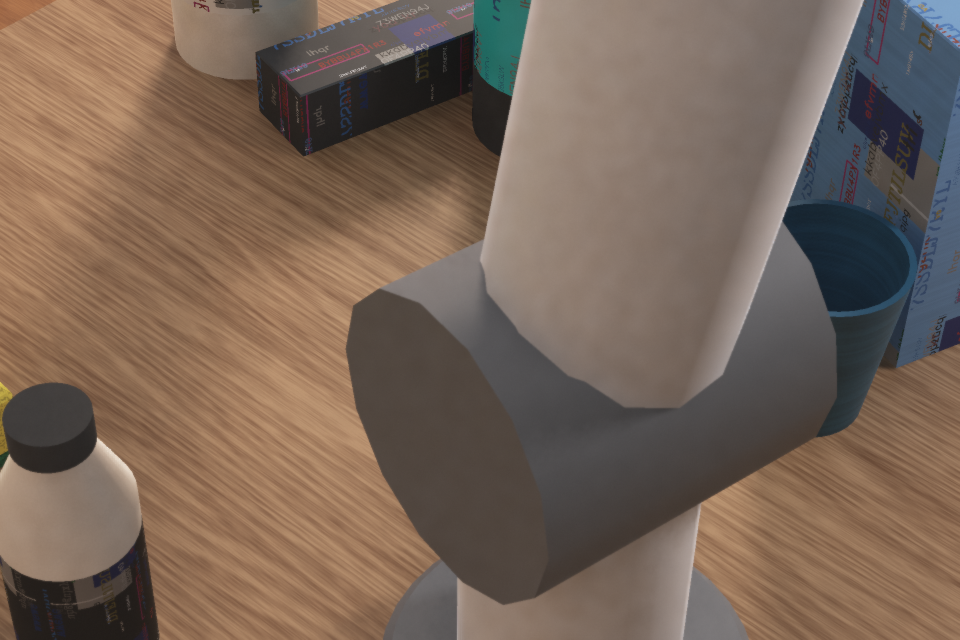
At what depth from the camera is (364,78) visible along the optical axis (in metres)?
0.995

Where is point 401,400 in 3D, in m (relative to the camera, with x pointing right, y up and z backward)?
(-0.024, -0.025, -0.623)

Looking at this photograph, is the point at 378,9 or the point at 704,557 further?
the point at 378,9

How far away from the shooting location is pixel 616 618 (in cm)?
66.1

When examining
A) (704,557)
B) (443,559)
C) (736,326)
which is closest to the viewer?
(736,326)

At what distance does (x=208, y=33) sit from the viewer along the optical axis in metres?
1.033

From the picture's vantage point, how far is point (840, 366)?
83.1cm

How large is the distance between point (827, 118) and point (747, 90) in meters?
0.413

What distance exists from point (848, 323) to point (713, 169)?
1.047 feet

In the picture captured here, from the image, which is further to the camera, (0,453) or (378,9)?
(378,9)

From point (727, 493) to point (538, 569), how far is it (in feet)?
0.880

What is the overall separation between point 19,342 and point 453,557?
336 millimetres

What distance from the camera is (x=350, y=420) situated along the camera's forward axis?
0.872 meters

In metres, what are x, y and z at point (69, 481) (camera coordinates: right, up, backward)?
(-0.138, -0.054, -0.683)

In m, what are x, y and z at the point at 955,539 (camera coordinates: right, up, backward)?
(0.194, -0.090, -0.828)

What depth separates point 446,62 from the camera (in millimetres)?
1021

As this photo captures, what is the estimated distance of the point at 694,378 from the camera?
0.584 meters

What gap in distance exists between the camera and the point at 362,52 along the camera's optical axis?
3.294ft

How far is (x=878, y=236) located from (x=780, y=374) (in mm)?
258

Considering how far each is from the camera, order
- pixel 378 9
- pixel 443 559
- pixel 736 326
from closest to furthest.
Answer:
pixel 736 326
pixel 443 559
pixel 378 9

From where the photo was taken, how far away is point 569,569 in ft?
1.971

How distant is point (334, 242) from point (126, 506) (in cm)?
28.0

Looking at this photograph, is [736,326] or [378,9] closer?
[736,326]
